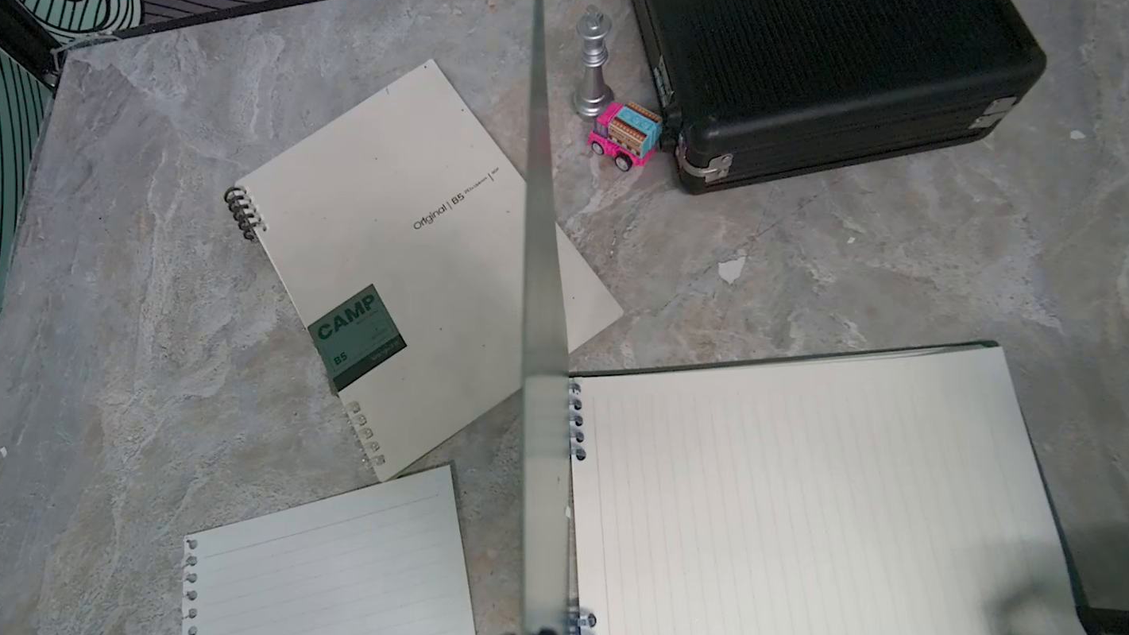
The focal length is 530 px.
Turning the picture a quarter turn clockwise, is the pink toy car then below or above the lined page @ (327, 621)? below
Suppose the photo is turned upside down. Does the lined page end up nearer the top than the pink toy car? yes
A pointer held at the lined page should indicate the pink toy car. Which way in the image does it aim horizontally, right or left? right
